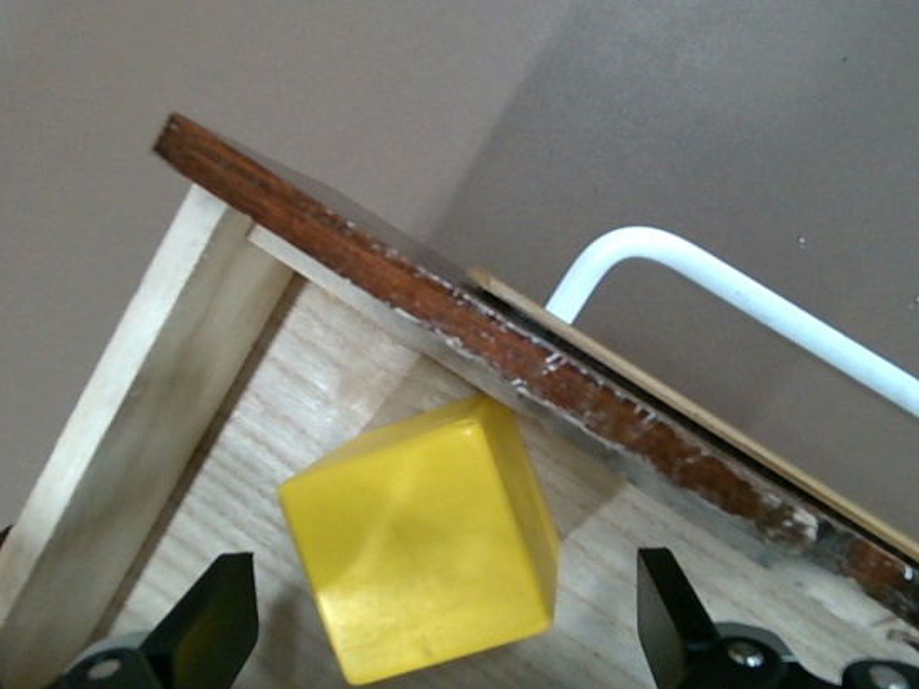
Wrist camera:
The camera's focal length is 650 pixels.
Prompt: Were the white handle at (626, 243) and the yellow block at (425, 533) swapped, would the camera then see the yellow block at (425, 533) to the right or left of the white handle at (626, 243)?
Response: right

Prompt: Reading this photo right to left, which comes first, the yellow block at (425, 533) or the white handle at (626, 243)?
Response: the white handle

